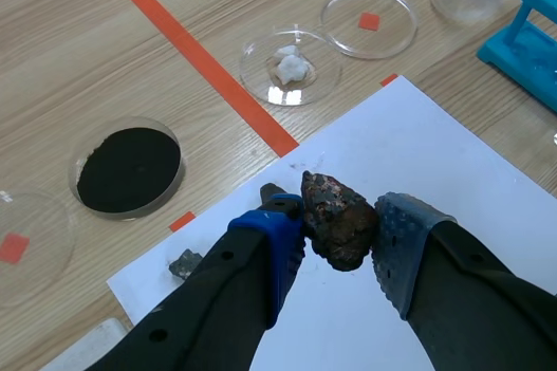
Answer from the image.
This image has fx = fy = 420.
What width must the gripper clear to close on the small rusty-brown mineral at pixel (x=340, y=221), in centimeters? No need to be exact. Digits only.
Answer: 3
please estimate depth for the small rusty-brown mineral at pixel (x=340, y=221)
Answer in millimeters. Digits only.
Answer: 139
